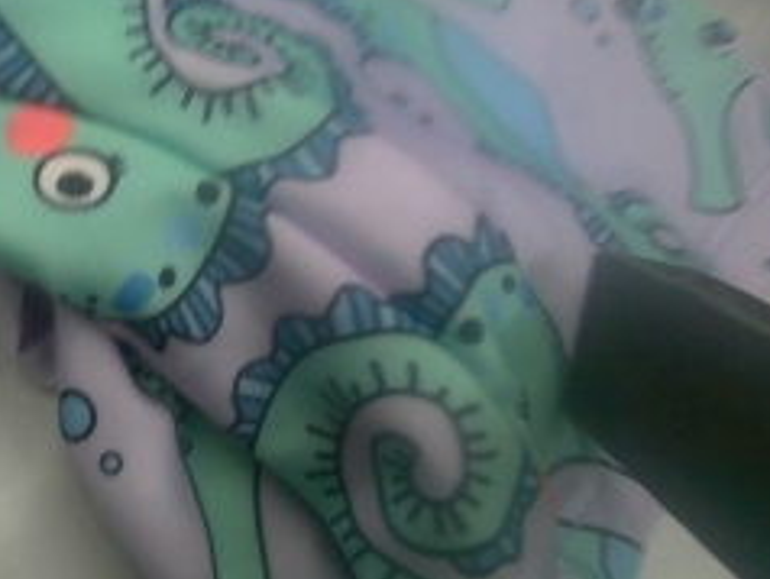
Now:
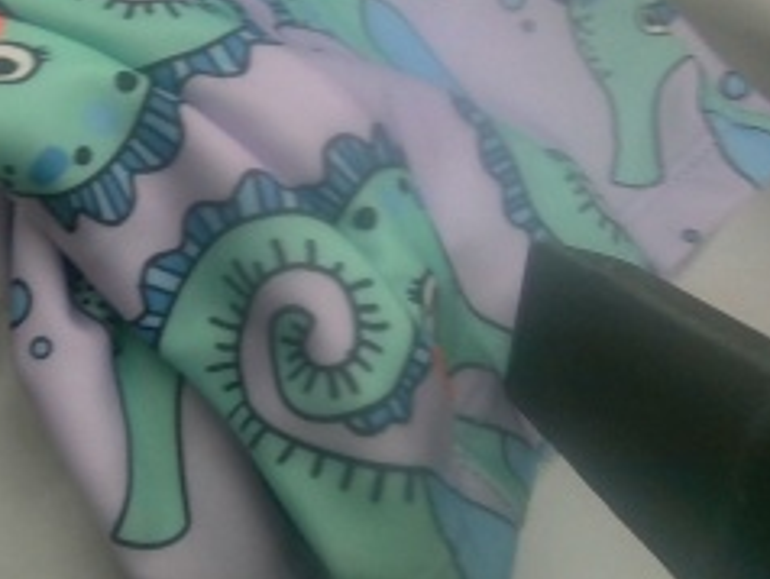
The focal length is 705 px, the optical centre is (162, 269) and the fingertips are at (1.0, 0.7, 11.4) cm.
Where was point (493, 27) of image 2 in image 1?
[567, 42]
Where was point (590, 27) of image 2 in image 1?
[657, 46]
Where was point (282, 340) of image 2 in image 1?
[385, 462]
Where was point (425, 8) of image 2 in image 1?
[498, 26]
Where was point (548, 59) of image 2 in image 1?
[622, 76]
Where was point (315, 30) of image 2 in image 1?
[395, 59]
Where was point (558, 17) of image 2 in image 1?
[626, 36]
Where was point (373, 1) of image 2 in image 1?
[446, 23]
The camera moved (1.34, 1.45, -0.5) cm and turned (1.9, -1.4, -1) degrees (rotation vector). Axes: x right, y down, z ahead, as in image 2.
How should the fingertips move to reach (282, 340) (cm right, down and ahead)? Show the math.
Same point in image 1: (385, 462)
Lens distortion: small
Without the rotation = (385, 462) rotated by (-1.9, 1.4, 1) degrees = (403, 493)
Parallax in y = 493 - 340 = 153 px
Pixels from centre = 493 - 269 = 224 px
Depth = (focal length * move down - pixels from centre * move ahead) / parallax = (705 * 1.45 - 224 * (-0.5)) / 153 = (1022.25 - (-112)) / 153 = 1134.25 / 153 = 7.4 cm
Right of the camera = (x - centre x) * depth / focal length = (282 - 162) * 7.4 / 705 = 1.3 cm
Down from the camera = (y - centre y) * depth / focal length = (340 - 269) * 7.4 / 705 = 0.7 cm
Offset = (right, down, depth) - fingertips = (1.3, 0.7, 7.4) - (1.0, 0.7, 11.4) = (0.3, 0.0, -4.0) cm
Is that point where the fingertips would close? maybe
